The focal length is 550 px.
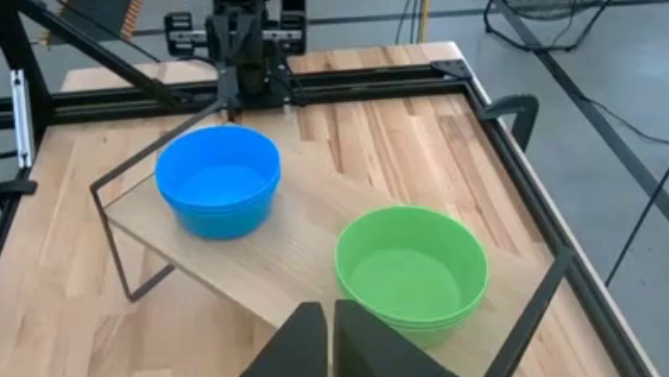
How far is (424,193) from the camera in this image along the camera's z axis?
80.0cm

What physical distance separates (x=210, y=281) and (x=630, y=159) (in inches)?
86.12

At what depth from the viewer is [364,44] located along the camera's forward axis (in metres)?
2.966

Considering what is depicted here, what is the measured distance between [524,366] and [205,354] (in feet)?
1.135

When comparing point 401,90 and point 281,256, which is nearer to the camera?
point 281,256

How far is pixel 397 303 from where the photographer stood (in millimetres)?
454

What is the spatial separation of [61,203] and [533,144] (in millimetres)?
1974

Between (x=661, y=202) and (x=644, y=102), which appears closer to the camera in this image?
(x=661, y=202)

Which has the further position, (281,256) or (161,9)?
(161,9)

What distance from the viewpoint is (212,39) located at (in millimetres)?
714

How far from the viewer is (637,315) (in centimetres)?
169.5

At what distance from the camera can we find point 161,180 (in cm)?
51.0

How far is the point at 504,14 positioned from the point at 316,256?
2.991m

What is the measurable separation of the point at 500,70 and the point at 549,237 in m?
2.202

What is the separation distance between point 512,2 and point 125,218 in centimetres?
281.4

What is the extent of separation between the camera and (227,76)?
0.975 metres

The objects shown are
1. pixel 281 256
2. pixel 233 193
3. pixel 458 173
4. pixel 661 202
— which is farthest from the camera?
pixel 661 202

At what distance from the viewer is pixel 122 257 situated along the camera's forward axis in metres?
0.687

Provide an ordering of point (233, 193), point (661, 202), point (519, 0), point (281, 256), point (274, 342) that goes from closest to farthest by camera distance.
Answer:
point (274, 342), point (281, 256), point (233, 193), point (661, 202), point (519, 0)

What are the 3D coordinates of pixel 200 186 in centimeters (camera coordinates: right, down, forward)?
(-14.0, -0.1, 56.0)

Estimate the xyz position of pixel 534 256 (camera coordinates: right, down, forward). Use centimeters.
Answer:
(25.1, 8.7, 71.6)

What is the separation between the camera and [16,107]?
82.5cm

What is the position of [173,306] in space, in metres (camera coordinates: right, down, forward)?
(-0.194, 0.142, 0.635)
